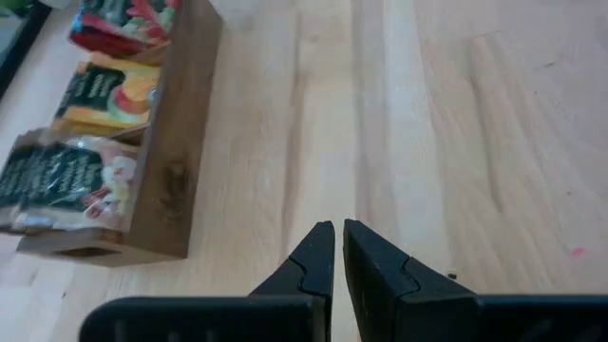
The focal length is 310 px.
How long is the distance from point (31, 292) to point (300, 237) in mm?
248

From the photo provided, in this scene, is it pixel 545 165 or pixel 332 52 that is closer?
pixel 545 165

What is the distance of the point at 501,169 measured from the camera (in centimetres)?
15.6

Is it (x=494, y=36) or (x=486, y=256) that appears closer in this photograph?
(x=486, y=256)

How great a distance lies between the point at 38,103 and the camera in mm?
404

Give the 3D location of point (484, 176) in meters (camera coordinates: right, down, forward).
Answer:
(0.092, 0.001, 0.158)

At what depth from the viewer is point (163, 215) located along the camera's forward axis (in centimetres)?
20.0

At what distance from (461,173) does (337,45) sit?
0.14 meters

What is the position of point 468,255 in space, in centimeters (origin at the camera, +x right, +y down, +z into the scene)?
(7.8, 3.9, 14.6)

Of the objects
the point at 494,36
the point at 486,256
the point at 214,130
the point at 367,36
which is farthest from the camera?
the point at 214,130

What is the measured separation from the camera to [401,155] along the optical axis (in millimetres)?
180

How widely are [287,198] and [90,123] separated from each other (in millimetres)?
150

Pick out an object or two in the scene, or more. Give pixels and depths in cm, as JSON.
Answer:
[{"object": "tray", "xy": [176, 142], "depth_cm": 22.4}]

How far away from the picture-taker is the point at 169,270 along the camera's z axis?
0.694ft

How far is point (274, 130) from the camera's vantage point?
0.23 m

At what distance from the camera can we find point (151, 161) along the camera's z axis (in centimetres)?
20.0

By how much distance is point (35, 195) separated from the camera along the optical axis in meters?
0.18

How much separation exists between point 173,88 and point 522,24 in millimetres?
238
